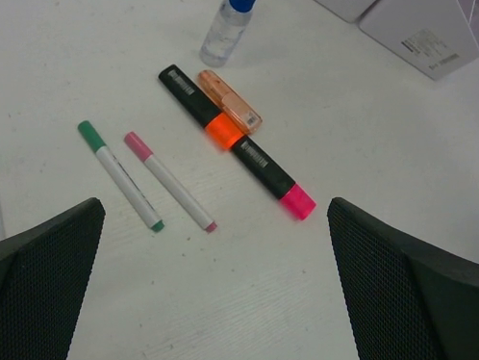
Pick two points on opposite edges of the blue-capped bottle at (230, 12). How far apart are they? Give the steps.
True size ≈ 3.0 cm
Opposite edges: (219, 7), (249, 21)
Size in the image = sqrt((249 - 219)^2 + (21 - 7)^2) = 33 px
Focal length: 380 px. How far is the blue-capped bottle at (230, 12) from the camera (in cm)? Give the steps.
Depth = focal length * true size / size in the image = 380 * 3.0 / 33 = 34.5 cm
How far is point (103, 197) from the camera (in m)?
0.340
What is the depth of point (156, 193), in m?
0.356
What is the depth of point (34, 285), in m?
0.097
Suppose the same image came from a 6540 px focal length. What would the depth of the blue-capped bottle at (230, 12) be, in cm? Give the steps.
Depth = focal length * true size / size in the image = 6540 * 3.0 / 33 = 594.5 cm
